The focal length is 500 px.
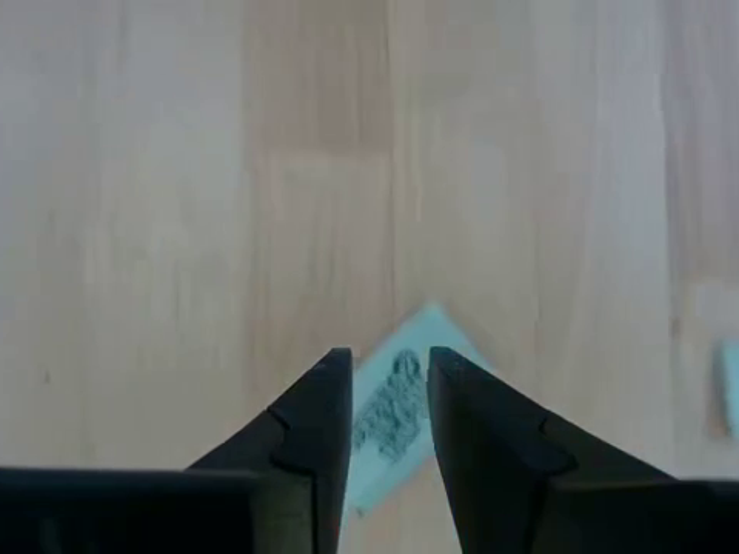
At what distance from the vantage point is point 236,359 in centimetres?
14.8

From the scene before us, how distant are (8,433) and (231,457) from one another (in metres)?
0.119

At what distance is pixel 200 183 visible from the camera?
14.8 cm

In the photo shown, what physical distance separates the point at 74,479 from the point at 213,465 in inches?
0.98

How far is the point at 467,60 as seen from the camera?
0.165 metres

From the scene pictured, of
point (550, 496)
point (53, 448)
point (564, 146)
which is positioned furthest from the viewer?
point (564, 146)

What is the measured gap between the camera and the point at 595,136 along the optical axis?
0.563 ft

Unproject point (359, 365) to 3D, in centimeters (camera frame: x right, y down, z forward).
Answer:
(-0.3, 2.7, 15.4)

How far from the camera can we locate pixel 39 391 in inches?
5.40

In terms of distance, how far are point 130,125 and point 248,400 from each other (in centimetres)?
9.1

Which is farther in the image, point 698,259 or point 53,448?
point 698,259

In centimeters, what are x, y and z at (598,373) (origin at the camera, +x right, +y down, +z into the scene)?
(7.4, 3.1, 16.8)

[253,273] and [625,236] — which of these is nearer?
[253,273]

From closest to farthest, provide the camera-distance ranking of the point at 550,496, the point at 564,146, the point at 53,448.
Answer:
the point at 550,496 < the point at 53,448 < the point at 564,146

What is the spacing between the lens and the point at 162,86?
14.8cm

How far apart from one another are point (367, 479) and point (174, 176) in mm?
110

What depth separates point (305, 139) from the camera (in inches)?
6.09

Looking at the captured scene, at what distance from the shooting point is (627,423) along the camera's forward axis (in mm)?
169

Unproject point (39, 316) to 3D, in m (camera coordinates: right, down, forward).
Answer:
(-0.097, 0.012, 0.138)

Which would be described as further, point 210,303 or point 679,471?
point 679,471

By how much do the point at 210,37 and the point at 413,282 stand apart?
0.099 metres

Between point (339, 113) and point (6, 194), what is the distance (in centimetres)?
10.3

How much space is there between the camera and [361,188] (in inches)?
6.18
